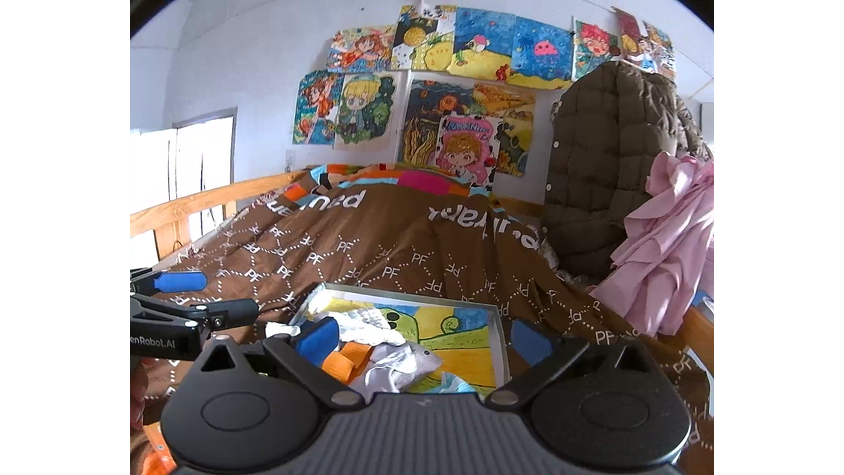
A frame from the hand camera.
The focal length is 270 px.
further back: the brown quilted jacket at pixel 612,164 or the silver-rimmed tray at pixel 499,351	brown quilted jacket
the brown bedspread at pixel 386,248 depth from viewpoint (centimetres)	59.5
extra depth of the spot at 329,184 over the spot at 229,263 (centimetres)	50.9
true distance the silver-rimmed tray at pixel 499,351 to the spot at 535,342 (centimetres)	33.8
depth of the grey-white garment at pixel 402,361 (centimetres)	34.5
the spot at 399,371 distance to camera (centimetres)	32.7
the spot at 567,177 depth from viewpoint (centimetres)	67.2
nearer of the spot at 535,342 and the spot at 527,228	spot at 535,342
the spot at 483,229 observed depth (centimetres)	61.5
